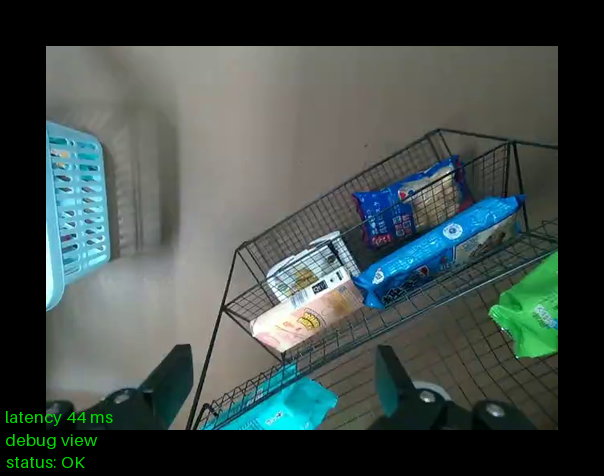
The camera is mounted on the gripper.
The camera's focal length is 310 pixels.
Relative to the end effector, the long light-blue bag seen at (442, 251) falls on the right.
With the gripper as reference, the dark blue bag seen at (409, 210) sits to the right.
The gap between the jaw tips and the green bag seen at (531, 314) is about 171 mm.
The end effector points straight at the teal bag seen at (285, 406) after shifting 5 mm to the left and 82 mm down.
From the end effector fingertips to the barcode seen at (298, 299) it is 261 mm.
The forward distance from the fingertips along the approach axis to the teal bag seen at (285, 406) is 71 mm.
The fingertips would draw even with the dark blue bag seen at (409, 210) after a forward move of 367 mm.
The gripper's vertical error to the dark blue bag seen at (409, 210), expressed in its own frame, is 61 mm up.
